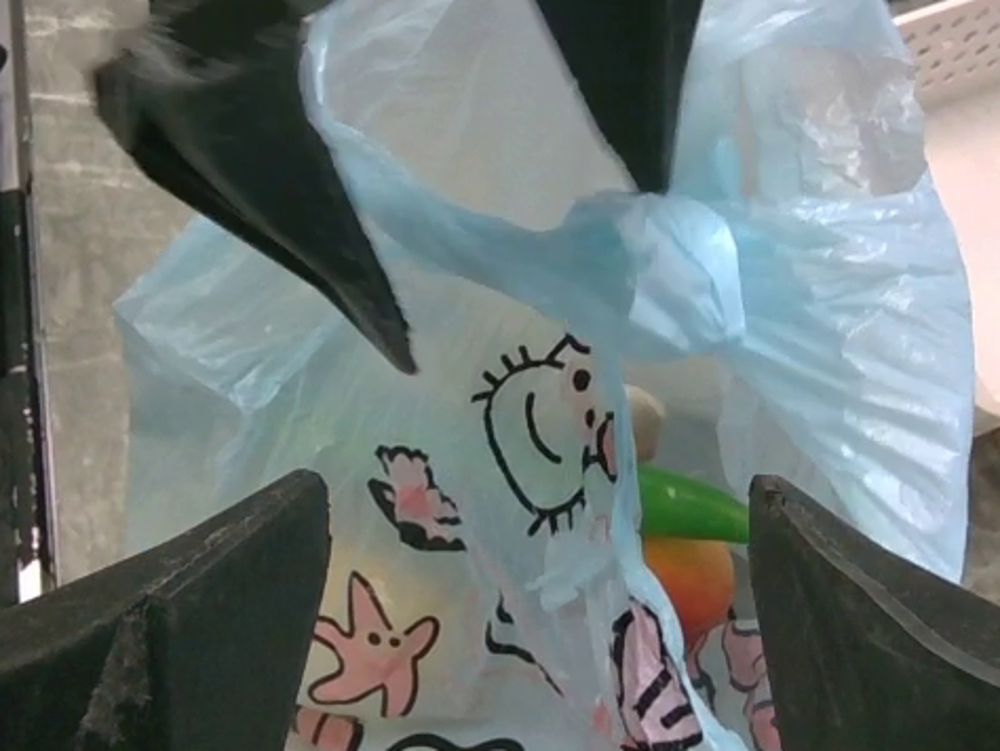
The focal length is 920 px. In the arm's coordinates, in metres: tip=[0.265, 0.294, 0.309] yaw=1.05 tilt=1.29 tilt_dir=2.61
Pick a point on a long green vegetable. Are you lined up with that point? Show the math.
Long green vegetable: pixel (693, 511)
Going straight down, the gripper lands at: (544, 623)
Error right in the picture: about 0.057 m
Error up in the picture: about 0.056 m
Picture right, in the arm's axes = (cos(yaw), sin(yaw)) = (cos(1.05), sin(1.05)) = (0.498, 0.867)
Picture up, in the arm's axes = (-sin(yaw), cos(yaw)) = (-0.867, 0.498)
Move = error right * picture right + error up * picture up = 0.057 * (0.498, 0.867) + 0.056 * (-0.867, 0.498) = (-0.020, 0.077) m
Target = tip + move = (0.265, 0.294) + (-0.020, 0.077) = (0.245, 0.371) m
Distance to move = sqrt((-0.020)^2 + 0.077^2) = 0.080 m
Lined up (within 0.02 m)? 0.080 >= 0.02, so no
